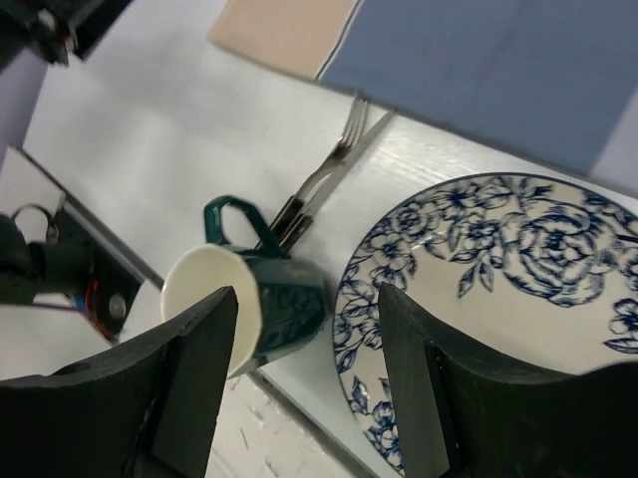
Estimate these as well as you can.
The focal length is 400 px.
Q1. In this picture, how far from the camera is pixel (20, 77)? In centimeters, please.
A1. 57.3

Q2. Need depth of the cup from the camera. In centimeters, please. Not visible? Then just say "None".
A2. 23.2

Q3. Say which is more distant from the camera: pixel (152, 101) or pixel (578, 156).
A3. pixel (152, 101)

Q4. Point to a fork, then give the depth in centimeters. Not visible? Then just say "None".
A4. (335, 159), 32.5 cm

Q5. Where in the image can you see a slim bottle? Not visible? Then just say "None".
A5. None

